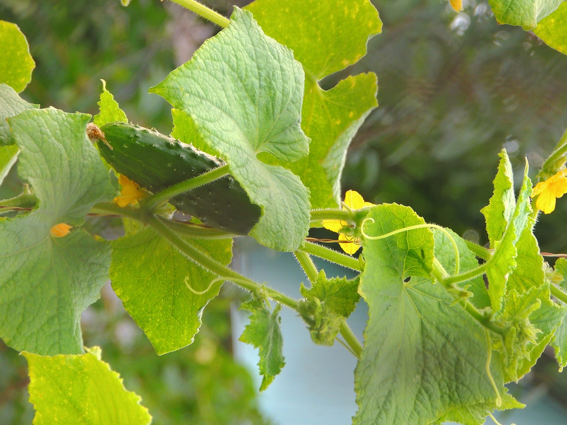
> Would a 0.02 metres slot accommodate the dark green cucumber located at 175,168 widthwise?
no
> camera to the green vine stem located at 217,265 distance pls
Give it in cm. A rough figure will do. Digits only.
62
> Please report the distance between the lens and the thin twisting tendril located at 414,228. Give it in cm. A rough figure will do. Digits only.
55
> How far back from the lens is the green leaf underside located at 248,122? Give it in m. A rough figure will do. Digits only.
0.54
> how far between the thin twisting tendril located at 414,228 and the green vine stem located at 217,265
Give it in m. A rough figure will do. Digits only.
0.14
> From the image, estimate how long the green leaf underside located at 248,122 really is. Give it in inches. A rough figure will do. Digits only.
5
